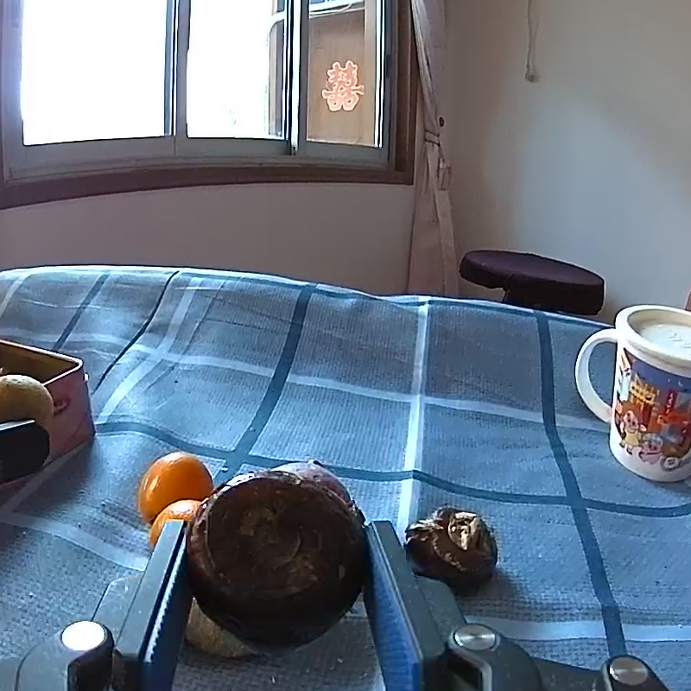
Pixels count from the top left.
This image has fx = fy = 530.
Q: If a scanner read the photo column by column starting from the right, which would it reach first: the printed mug or the dark brown round fruit located at (275, 548)?
A: The printed mug.
Q: Is it a mistake to try to cover the printed mug with a cloth cut exactly to the outline of the dark brown round fruit located at (275, 548)?
A: Yes.
Q: After a vertical flip (top swapped with bottom), which half of the image would the printed mug be in, right or left?
A: Right.
Q: Would the printed mug have a smaller row number than the dark brown round fruit located at (275, 548) in an image array where row 0 is the top?
A: Yes.
Q: In a largest-first ranking, would it be wrong to place the dark brown round fruit located at (275, 548) behind the printed mug?
A: No.
